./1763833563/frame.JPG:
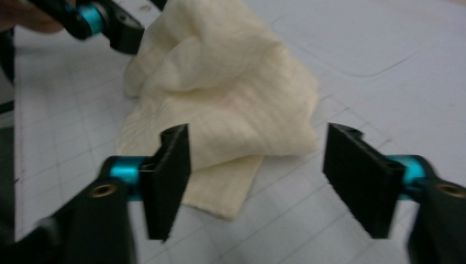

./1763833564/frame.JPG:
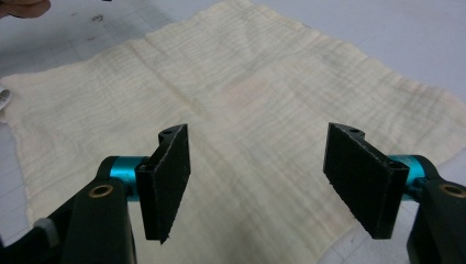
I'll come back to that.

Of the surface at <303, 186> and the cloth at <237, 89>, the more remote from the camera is the cloth at <237, 89>.
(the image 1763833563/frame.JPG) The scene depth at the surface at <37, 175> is 16.9 cm.
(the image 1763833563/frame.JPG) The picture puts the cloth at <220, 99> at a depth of 15.7 cm.
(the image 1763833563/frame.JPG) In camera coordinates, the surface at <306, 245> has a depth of 12.9 cm.
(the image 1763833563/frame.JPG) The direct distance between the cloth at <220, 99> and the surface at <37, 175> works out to 14.1 cm.
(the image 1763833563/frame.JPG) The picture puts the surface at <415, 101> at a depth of 19.5 cm.
